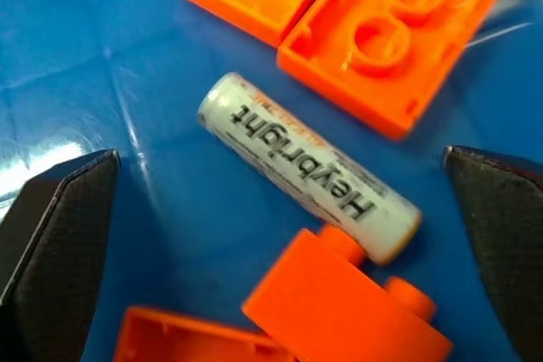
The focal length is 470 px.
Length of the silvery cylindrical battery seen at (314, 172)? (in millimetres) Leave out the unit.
49

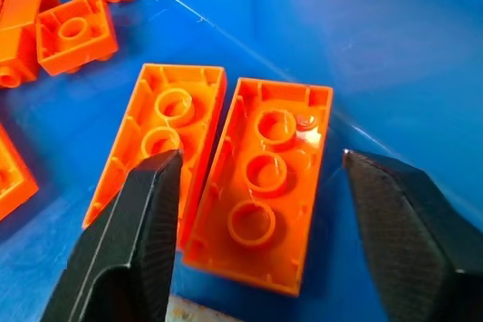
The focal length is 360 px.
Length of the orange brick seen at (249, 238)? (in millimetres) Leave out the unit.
62

